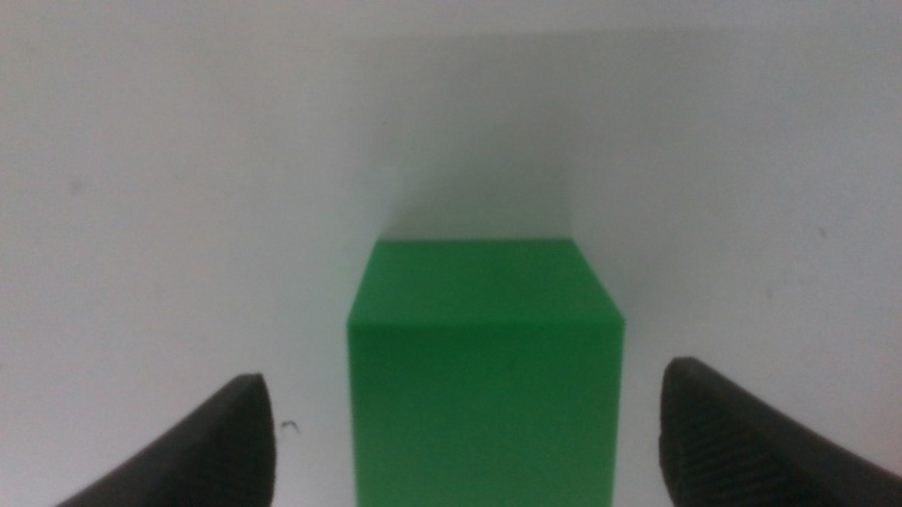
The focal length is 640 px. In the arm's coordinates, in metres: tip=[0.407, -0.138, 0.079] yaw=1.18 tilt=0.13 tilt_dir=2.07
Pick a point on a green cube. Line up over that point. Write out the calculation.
Green cube: at (485, 369)
Where the gripper would land: (471, 419)
Offset right in the image ≈ 0.003 m
Offset up in the image ≈ 0.011 m
Image right, in the arm's axes = (cos(yaw), sin(yaw)) = (cos(1.18), sin(1.18)) = (0.381, 0.925)
Image up, in the arm's axes = (-sin(yaw), cos(yaw)) = (-0.925, 0.381)
Move = offset right * image right + offset up * image up = 0.003 * (0.381, 0.925) + 0.011 * (-0.925, 0.381) = (-0.009, 0.007) m
Goal = tip + move = (0.407, -0.138) + (-0.009, 0.007) = (0.398, -0.131) m
Distance to move = sqrt((-0.009)^2 + 0.007^2) = 0.011 m
Lined up before the move (within 0.02 m)? 0.011 < 0.02, so yes
